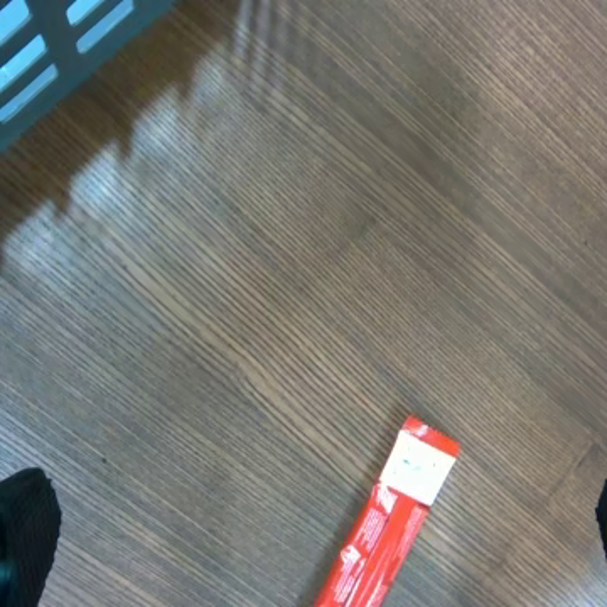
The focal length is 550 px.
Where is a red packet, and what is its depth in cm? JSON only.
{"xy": [422, 457], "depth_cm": 25.8}
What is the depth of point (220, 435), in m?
0.244
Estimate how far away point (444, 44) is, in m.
0.278
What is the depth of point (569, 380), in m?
0.284
